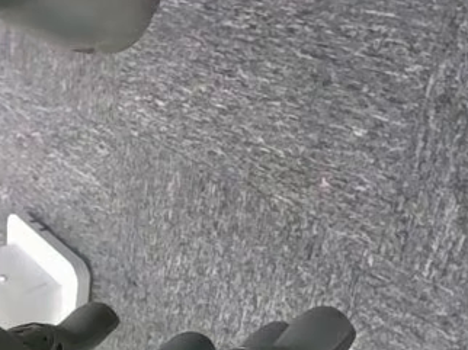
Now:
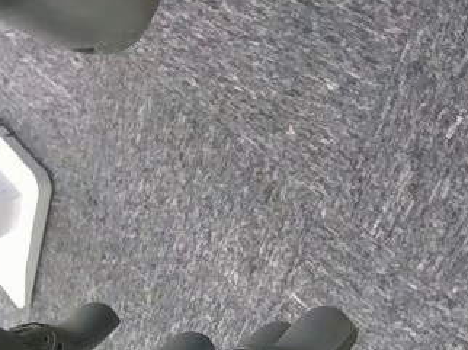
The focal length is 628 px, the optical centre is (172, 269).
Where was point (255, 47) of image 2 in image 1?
[276, 107]
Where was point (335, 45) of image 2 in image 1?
[356, 92]
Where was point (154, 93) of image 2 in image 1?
[181, 167]
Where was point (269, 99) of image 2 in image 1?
[298, 155]
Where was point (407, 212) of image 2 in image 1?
[459, 247]
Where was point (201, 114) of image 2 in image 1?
[230, 180]
